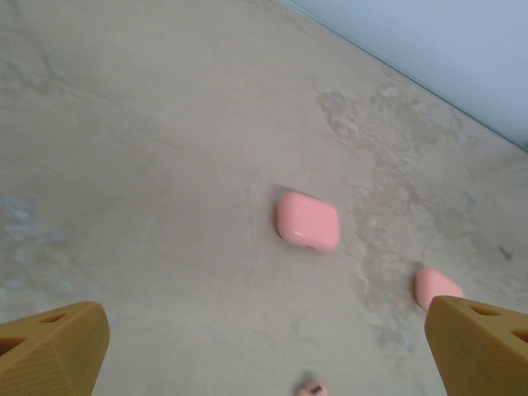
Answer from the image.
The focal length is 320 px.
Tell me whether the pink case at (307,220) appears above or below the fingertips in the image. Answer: Above
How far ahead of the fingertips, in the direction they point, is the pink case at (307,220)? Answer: About 16.2 cm
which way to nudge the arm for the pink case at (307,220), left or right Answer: Right
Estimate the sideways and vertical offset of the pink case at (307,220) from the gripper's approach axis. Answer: 3.6 cm to the right, 6.3 cm down
